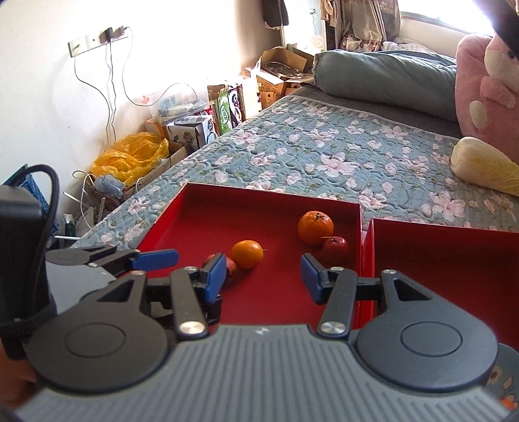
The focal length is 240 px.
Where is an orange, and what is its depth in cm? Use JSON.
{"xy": [314, 226], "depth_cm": 26.1}
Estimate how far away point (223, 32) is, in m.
1.422
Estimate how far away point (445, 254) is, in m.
0.204
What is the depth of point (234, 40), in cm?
153.5
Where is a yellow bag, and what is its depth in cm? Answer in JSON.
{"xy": [134, 155], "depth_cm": 104.7}
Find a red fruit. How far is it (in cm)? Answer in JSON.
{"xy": [334, 252], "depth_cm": 24.0}
